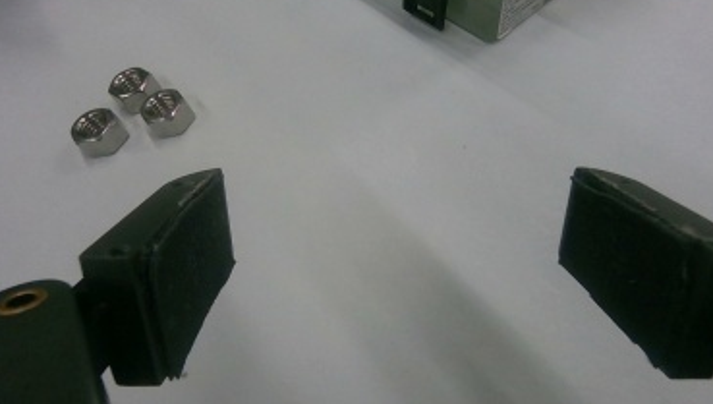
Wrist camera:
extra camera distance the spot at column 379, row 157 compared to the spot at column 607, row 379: 5.7 cm.
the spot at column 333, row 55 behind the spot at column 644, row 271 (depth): 14.5 cm.
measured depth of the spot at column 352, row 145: 18.6 cm.
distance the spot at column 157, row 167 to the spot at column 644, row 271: 19.3 cm.
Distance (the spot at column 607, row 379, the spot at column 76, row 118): 26.5 cm.
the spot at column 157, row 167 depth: 19.8 cm.
